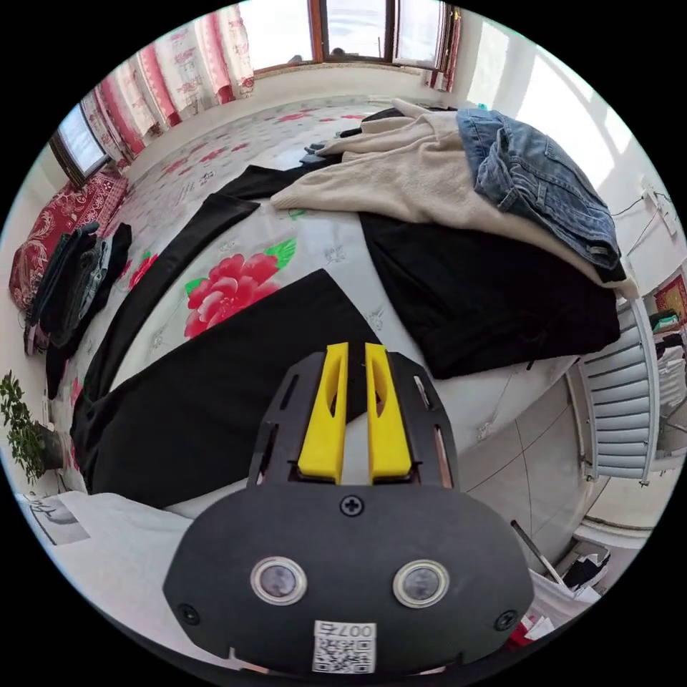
| extra camera distance the point at (358, 237) compared to the point at (261, 390) | 94 millimetres |
| more distant: the point at (361, 300) or the point at (243, 413) | The point at (361, 300) |
| Distance (the point at (243, 413), the point at (363, 422)) | 205 millimetres |
| true distance the point at (361, 300) to the point at (261, 390) | 241 millimetres |
| farther from viewpoint the point at (438, 268) vs the point at (363, 422) | The point at (438, 268) |
| the point at (402, 509) observed depth | 44 millimetres |
| the point at (358, 237) / the point at (402, 509) distance | 478 millimetres |
